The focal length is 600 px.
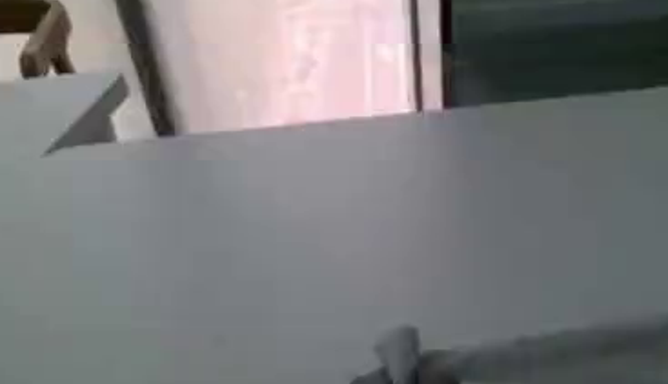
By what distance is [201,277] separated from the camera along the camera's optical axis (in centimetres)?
30.2

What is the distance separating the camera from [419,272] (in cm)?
28.1

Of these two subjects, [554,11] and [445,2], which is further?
[554,11]

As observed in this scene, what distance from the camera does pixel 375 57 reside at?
1.55 meters

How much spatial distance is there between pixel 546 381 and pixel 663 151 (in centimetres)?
20.5

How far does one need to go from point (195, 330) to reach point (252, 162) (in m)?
0.17

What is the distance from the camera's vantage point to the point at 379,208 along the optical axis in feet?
1.11

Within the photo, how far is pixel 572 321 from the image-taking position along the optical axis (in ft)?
0.78

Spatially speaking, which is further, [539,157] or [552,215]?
[539,157]

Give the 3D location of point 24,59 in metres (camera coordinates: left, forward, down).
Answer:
(0.535, 1.088, -0.228)

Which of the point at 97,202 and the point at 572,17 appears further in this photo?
the point at 572,17

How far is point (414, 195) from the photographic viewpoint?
0.34 m

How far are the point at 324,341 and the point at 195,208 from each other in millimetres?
151

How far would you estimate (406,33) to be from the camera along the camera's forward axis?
1517mm

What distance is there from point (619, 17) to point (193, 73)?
3.543ft

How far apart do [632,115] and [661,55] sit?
3.477 ft

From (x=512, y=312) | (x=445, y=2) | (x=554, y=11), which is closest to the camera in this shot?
(x=512, y=312)

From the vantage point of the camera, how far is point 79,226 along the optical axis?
1.197 ft

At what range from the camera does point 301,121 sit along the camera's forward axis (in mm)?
1653

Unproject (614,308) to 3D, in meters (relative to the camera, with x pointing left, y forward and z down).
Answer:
(-0.117, 0.241, 0.049)

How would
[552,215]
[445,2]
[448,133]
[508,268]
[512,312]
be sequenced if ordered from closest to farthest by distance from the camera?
[512,312] → [508,268] → [552,215] → [448,133] → [445,2]

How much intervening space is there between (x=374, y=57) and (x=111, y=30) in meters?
0.67

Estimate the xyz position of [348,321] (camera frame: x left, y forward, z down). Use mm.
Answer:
(-7, 258, 56)
